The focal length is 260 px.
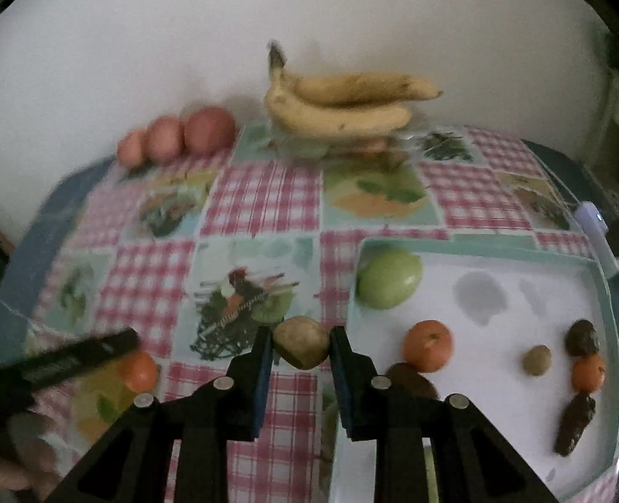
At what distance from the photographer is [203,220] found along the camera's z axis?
10.58 inches

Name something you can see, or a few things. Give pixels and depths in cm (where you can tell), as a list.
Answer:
- small kiwi (537, 360)
- brownish kiwi (302, 342): 10.8 cm
- white tray (513, 247)
- green apple (389, 276): 17.2 cm

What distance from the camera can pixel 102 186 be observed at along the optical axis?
36.2cm

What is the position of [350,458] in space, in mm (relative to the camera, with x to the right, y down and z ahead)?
(29, 136, 132)

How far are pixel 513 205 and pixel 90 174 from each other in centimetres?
76.1

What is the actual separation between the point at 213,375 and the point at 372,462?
0.440 feet

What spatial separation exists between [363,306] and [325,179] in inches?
6.11

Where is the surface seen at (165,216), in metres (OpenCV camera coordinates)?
(-0.173, -0.045, 0.281)

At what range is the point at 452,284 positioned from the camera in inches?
7.82

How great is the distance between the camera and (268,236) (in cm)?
24.5

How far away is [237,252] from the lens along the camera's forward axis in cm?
23.9

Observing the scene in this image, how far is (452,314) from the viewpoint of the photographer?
18.4 cm

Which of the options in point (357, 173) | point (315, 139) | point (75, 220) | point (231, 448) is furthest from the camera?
point (75, 220)

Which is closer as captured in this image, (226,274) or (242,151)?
(226,274)

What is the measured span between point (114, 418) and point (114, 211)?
288mm

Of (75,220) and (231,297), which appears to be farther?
(75,220)

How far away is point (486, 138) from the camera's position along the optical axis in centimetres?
33.8

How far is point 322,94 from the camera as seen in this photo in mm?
266
